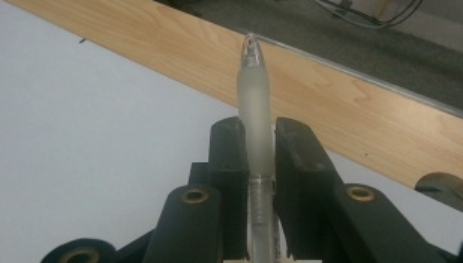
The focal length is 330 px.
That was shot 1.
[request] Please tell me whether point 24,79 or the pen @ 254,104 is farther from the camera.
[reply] Point 24,79.
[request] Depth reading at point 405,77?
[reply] 121.6 cm.
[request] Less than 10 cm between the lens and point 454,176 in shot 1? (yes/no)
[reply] No.
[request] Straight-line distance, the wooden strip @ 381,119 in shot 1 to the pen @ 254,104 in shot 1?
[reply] 21.6 cm.
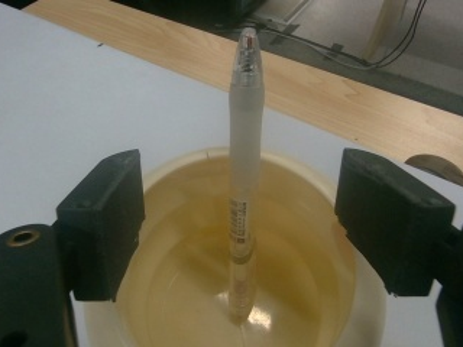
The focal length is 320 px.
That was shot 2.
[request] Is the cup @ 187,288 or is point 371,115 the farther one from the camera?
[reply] Point 371,115.
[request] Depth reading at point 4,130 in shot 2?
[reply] 26.8 cm.
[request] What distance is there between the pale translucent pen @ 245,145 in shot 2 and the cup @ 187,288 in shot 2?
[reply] 11.5 cm.
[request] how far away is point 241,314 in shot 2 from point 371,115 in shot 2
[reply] 22.4 cm.
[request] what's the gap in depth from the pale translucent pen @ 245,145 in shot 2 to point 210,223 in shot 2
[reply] 6.6 cm.
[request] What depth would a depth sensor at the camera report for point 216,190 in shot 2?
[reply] 14.9 cm.
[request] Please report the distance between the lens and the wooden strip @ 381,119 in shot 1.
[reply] 28.5 cm.
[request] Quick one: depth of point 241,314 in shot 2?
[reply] 17.4 cm.
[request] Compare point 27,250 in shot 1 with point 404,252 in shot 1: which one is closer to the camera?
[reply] Point 404,252 in shot 1.
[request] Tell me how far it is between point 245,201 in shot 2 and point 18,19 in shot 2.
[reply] 41.5 cm.
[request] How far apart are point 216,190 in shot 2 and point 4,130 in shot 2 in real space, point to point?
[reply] 23.1 cm.
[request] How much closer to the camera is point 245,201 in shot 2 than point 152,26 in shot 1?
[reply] 24.2 cm.
